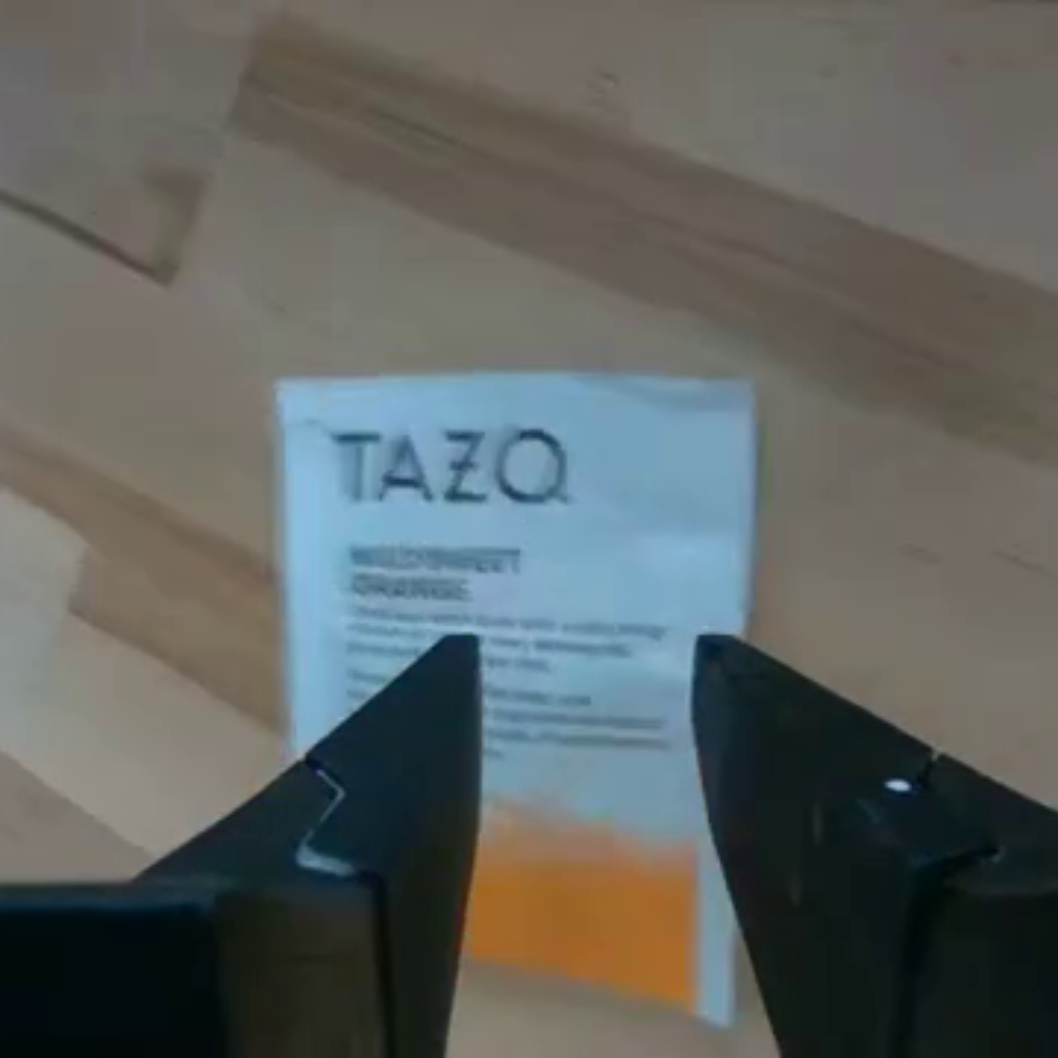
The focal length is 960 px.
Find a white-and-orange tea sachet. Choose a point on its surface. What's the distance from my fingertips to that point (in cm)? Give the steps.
Where the fingertips would meet: pixel (605, 691), depth ≈ 10.9 cm
White-and-orange tea sachet: pixel (518, 504), depth ≈ 13.3 cm
Ahead = object depth - fingertip depth = 13.3 - 10.9 = 2.4 cm
Right of the fingertips ≈ -1.0 cm
Down from the fingertips ≈ -2.2 cm
Distance = √(ahead² + right² + down²) = √(2.4² + (-1.0)² + (-2.2)²) = 3.4 cm
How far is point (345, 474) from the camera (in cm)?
14.2
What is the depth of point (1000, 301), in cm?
11.2
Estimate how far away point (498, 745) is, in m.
0.137
